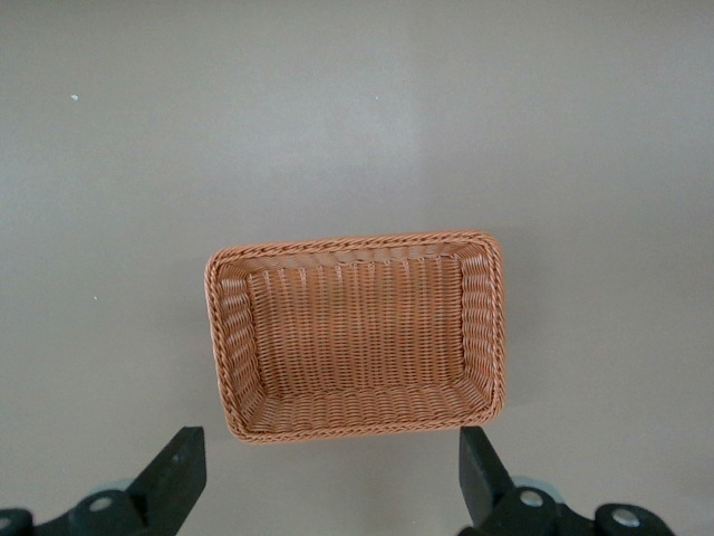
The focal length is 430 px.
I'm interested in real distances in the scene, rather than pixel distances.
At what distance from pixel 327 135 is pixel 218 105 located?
135mm

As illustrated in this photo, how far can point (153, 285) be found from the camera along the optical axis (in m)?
0.549

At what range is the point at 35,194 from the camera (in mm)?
525

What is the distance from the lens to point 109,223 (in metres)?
0.534

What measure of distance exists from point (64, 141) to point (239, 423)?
40.2cm

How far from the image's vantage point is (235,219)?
54.0cm

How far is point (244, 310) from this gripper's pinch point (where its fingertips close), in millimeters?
405

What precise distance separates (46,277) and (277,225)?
11.81 inches

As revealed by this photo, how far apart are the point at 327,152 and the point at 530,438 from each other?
1.566 ft

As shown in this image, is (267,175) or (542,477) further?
(542,477)

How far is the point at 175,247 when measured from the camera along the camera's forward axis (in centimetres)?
54.2

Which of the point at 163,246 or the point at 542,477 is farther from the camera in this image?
the point at 542,477

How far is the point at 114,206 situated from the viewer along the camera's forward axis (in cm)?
53.1

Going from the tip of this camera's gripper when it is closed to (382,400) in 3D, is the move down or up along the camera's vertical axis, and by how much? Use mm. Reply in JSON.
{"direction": "down", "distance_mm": 105}

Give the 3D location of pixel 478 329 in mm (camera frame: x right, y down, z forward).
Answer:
(150, 73, 552)

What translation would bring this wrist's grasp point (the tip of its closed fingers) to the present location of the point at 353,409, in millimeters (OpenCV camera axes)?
(1, 113, 392)

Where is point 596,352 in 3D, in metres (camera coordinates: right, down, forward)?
(0.322, 0.109, 0.587)

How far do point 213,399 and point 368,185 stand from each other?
34.8 centimetres

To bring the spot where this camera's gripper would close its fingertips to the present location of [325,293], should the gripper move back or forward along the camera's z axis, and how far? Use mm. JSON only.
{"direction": "forward", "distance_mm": 393}

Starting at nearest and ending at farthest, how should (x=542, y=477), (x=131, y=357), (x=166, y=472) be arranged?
(x=166, y=472) < (x=131, y=357) < (x=542, y=477)

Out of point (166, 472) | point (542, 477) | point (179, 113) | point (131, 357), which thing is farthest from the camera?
point (542, 477)

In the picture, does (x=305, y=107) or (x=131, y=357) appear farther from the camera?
(x=131, y=357)

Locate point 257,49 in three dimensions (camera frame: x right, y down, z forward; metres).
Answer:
(-0.122, -0.264, 0.508)

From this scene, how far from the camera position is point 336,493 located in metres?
0.606

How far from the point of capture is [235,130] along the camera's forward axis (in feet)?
1.714

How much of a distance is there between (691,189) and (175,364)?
2.330 ft

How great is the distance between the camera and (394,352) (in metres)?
0.575
